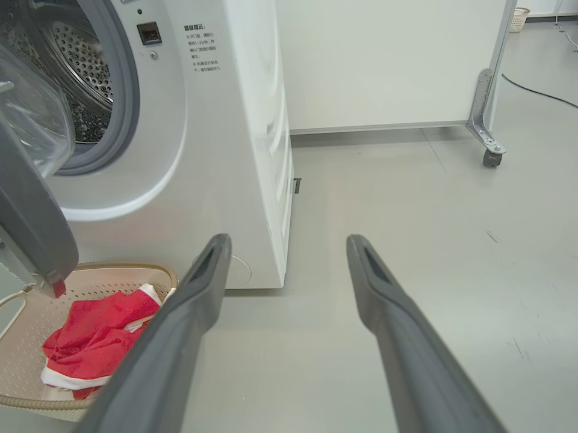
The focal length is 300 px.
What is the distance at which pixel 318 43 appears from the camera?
856mm

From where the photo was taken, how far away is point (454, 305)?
548 mm

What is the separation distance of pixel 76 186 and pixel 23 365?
0.301m

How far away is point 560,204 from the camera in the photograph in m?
0.742

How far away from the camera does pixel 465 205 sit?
2.539 ft

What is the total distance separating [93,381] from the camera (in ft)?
1.297

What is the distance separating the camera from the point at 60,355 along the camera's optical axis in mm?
415

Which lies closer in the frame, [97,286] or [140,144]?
[140,144]

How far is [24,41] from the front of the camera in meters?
0.633

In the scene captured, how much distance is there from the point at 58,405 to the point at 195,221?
0.306 meters

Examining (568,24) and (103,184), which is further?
(568,24)

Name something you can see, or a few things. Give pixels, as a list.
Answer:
- cable [577,106]

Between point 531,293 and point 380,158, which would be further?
point 380,158

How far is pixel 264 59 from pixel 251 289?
0.428 metres

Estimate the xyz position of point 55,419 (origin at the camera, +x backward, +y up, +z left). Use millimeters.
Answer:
(-431, -331, 382)

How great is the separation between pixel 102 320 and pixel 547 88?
186.0cm

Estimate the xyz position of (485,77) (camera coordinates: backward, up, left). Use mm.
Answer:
(-887, 399, -564)

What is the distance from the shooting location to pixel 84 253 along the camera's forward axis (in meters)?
0.517
